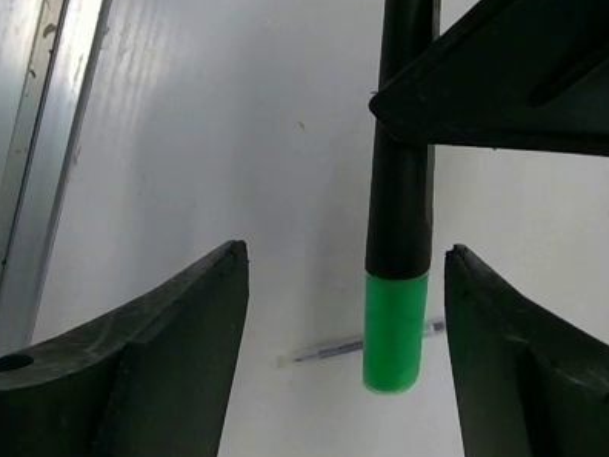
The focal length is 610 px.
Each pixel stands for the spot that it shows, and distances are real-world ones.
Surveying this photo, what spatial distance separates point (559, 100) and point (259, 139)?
0.719 ft

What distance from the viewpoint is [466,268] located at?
12.1 centimetres

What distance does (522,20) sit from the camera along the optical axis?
0.118 metres

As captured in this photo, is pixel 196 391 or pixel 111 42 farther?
pixel 111 42

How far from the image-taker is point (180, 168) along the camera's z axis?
31.2 centimetres

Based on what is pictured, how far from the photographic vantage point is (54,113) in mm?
290

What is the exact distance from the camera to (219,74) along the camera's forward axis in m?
0.312

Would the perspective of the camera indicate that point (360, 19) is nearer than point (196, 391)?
No

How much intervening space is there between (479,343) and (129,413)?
0.054 m

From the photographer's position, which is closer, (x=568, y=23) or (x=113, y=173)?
(x=568, y=23)

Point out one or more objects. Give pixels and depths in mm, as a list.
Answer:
- green cap [391,336]: 156 mm

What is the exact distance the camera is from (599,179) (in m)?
0.436

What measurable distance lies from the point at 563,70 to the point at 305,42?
22.6 cm

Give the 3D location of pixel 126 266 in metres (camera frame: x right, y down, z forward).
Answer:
(-0.087, 0.018, 0.309)

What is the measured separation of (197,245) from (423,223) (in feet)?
0.629

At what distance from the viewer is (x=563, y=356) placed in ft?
0.256

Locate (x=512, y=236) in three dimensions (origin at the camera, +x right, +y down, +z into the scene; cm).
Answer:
(14.4, 0.5, 40.8)

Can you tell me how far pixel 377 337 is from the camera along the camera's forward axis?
15.8 cm
